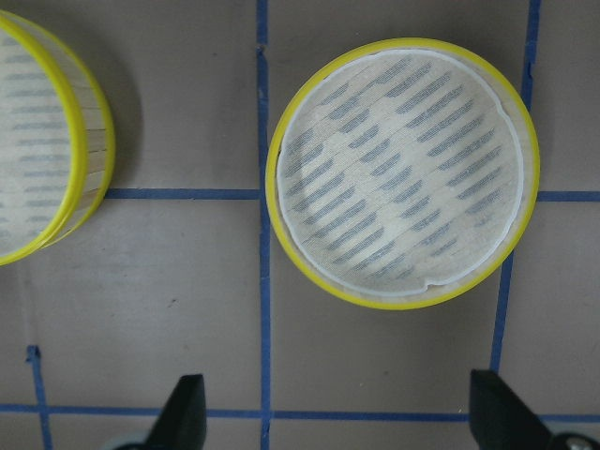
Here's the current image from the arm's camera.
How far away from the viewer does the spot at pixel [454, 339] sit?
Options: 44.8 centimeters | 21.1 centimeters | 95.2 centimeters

44.8 centimeters

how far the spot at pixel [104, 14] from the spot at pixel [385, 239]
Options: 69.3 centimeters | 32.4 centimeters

32.4 centimeters

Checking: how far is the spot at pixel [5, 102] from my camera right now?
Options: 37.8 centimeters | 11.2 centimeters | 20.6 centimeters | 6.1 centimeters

37.8 centimeters

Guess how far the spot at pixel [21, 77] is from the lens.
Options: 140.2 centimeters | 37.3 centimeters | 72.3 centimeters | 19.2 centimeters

37.3 centimeters

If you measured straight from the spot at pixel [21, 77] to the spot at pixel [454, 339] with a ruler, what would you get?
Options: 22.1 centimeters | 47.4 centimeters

47.4 centimeters

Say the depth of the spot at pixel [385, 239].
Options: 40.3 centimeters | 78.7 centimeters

40.3 centimeters

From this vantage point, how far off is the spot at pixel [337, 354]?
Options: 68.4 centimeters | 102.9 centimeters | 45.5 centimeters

45.5 centimeters

